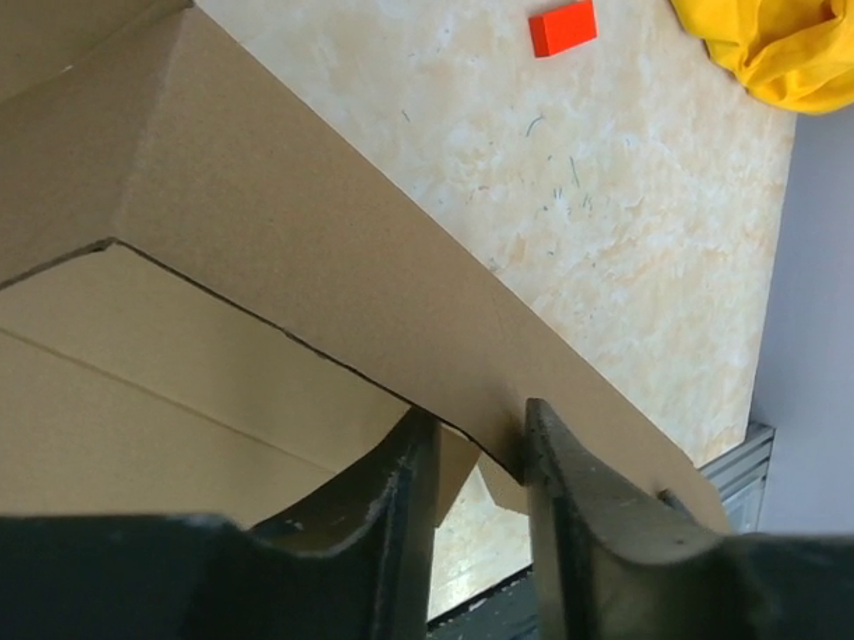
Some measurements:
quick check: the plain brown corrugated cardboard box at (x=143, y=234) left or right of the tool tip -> left
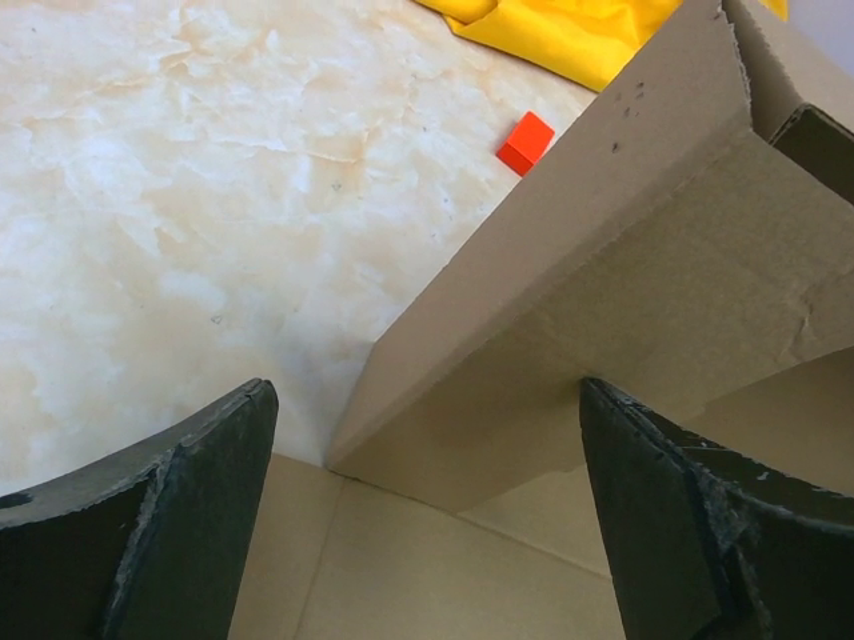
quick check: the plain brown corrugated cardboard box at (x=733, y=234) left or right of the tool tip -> right
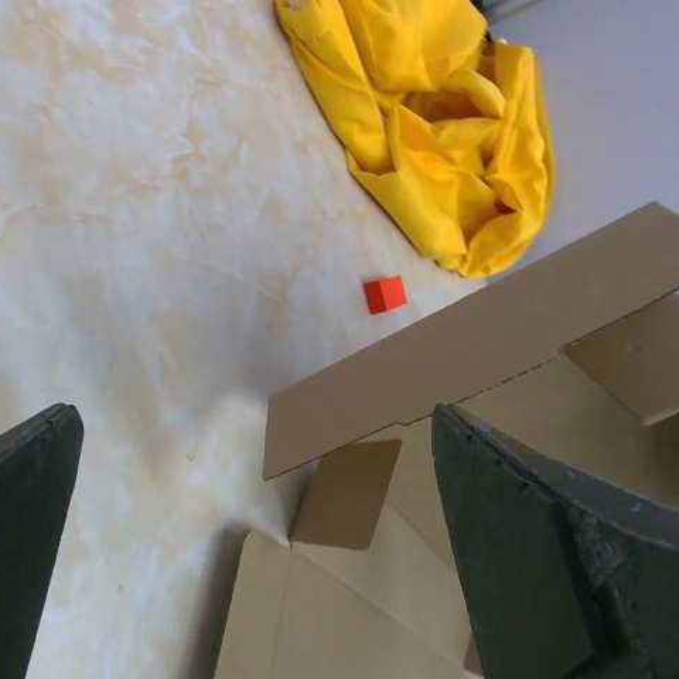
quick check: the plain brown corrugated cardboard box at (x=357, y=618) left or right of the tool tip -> right
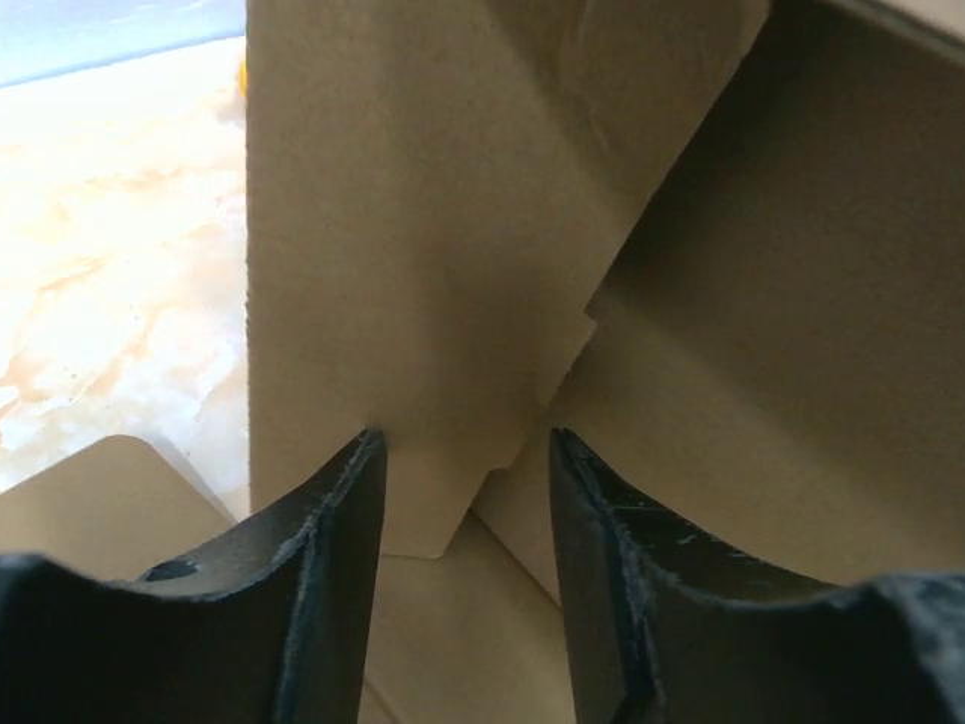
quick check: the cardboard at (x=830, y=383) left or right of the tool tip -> right
